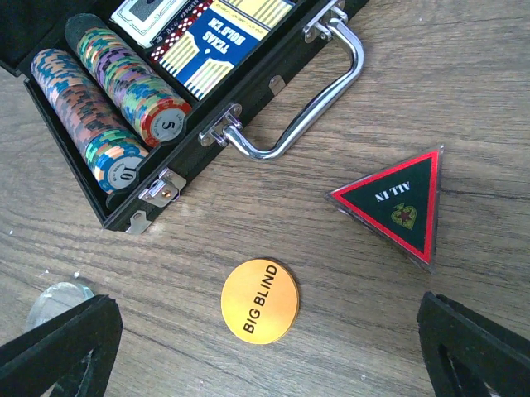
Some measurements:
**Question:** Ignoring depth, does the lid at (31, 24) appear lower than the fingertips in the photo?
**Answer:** No.

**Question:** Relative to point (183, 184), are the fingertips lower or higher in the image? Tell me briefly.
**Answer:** The fingertips are lower in the image.

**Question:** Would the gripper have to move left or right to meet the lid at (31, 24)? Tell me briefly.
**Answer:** Hmm, left.

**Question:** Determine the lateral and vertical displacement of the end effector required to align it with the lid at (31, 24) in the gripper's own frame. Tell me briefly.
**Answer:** Shift 217 mm to the left and 92 mm up.

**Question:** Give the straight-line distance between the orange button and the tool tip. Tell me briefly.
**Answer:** I'd put it at 95 mm.

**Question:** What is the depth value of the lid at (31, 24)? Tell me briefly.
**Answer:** It's 292 mm away.

